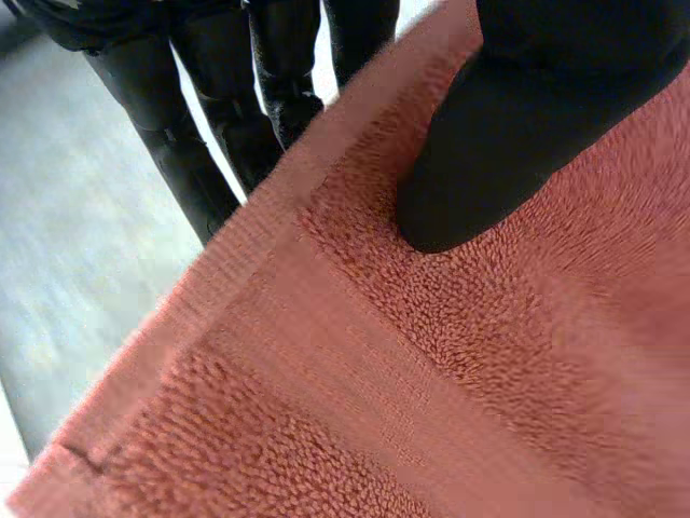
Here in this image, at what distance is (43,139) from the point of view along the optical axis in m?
0.890

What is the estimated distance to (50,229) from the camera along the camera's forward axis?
2.445 feet

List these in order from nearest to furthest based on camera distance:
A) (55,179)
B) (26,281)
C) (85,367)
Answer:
(85,367), (26,281), (55,179)

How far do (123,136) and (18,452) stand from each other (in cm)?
58.4

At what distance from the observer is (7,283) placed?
70.0cm

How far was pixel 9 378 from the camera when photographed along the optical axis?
1.979ft

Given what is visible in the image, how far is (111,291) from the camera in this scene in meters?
0.646

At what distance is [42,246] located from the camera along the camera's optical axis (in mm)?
727

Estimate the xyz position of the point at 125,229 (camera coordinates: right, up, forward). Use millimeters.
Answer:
(-370, 56, 707)

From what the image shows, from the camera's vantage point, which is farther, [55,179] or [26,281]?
[55,179]

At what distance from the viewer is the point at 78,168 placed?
0.815m

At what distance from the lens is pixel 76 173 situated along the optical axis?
81.0 centimetres

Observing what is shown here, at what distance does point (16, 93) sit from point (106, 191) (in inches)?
20.23

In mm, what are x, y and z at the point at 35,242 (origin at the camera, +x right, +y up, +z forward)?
(-546, 36, 736)

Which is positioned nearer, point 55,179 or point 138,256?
point 138,256

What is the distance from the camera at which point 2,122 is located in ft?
3.138

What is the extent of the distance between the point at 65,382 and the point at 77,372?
1.9cm

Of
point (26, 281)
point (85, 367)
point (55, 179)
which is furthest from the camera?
point (55, 179)

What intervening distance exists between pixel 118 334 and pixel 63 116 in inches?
23.80

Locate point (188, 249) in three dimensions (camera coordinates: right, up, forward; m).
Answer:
(-0.246, 0.020, 0.658)

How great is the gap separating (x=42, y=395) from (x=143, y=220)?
0.296 metres

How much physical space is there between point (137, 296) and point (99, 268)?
0.102m
